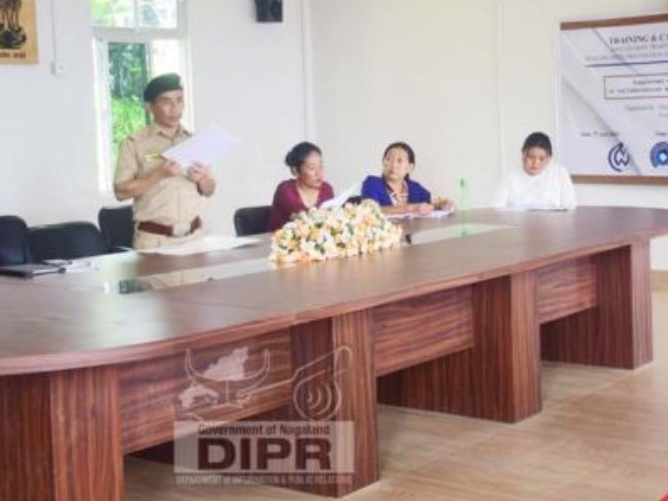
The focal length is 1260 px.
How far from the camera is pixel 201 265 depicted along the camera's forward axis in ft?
14.7

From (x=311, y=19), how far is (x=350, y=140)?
0.95m

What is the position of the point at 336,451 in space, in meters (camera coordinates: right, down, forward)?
(0.01, 0.63, 3.97)

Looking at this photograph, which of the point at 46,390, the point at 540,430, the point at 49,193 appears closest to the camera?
the point at 46,390

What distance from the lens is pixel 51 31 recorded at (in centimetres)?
746

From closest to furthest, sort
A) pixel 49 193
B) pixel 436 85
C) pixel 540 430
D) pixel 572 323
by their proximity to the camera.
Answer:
pixel 540 430, pixel 572 323, pixel 49 193, pixel 436 85

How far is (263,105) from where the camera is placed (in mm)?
9104

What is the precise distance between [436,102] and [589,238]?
3.98 meters

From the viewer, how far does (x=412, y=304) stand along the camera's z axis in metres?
4.43

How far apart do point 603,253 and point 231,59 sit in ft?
13.0

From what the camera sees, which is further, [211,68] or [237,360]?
[211,68]

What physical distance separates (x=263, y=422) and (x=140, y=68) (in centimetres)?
481

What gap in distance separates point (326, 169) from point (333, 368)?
5.75m

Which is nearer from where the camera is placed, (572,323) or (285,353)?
(285,353)

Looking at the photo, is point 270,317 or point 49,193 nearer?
point 270,317

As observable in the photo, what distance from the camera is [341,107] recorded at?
9.39 metres

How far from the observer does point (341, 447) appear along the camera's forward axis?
156 inches

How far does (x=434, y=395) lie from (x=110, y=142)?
3.97 m

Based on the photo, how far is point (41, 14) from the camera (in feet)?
24.3

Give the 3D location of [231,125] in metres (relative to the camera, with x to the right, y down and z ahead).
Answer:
(-0.69, -0.86, 8.81)

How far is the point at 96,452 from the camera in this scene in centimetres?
317

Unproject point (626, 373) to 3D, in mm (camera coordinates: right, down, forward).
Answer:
(1311, 552, 5567)

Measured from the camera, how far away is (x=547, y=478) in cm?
402
